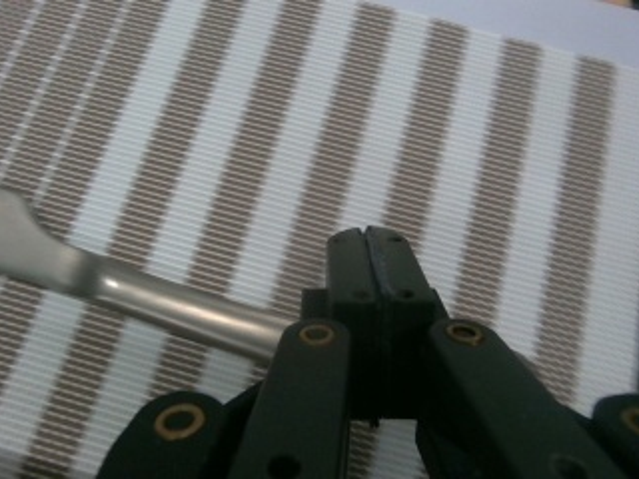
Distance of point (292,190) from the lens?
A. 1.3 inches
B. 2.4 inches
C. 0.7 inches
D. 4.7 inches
D
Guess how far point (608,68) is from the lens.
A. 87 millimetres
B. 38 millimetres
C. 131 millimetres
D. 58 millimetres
C
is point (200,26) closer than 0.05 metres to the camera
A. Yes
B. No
B
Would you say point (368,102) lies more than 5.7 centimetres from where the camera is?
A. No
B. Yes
B
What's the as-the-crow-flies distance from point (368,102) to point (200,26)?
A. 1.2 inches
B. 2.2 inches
B
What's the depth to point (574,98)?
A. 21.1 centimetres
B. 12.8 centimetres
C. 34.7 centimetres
B
